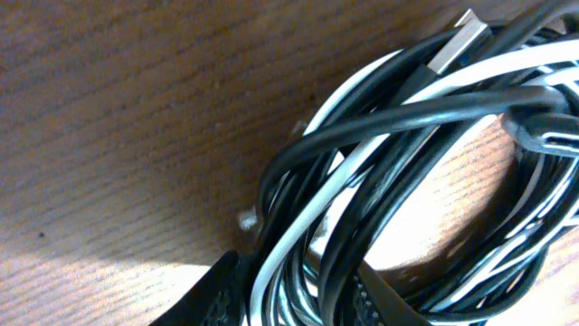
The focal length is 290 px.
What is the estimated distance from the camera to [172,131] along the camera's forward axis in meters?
0.076

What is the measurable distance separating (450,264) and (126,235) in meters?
0.132

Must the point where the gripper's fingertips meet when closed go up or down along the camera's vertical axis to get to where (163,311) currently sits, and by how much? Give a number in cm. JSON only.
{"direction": "down", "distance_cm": 1.8}

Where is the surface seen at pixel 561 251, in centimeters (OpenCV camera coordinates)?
(14.3, 4.7, 15.4)

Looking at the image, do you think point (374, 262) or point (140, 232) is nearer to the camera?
point (140, 232)

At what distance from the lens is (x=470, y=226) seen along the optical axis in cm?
12.4

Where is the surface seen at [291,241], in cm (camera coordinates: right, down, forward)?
(0.0, 2.1, 8.0)

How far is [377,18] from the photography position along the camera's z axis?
7.7cm

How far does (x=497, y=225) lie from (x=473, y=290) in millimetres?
30

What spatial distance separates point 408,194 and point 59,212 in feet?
0.304

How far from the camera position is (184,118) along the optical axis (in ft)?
0.247

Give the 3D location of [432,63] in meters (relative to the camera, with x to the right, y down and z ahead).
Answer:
(0.035, -0.025, 0.073)

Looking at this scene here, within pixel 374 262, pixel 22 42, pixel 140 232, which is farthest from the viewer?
pixel 374 262

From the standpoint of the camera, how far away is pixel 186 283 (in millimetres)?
99

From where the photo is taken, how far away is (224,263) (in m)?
0.079

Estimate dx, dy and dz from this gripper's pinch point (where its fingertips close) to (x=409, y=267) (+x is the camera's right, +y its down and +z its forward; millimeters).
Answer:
(51, 11, 30)

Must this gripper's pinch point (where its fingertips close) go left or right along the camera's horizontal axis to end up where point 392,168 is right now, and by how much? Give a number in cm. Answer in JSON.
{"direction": "right", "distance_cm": 2.6}

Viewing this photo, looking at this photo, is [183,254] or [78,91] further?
[183,254]

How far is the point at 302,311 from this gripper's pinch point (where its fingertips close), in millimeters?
19

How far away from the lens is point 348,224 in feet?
0.258

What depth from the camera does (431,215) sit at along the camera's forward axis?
115 mm

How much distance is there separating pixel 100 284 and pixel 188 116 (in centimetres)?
6.2

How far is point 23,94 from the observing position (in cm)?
6.4

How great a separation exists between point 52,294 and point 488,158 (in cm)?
15.4

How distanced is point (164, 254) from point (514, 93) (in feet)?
0.339

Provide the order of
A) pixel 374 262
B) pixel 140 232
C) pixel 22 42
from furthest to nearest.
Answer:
pixel 374 262 → pixel 140 232 → pixel 22 42
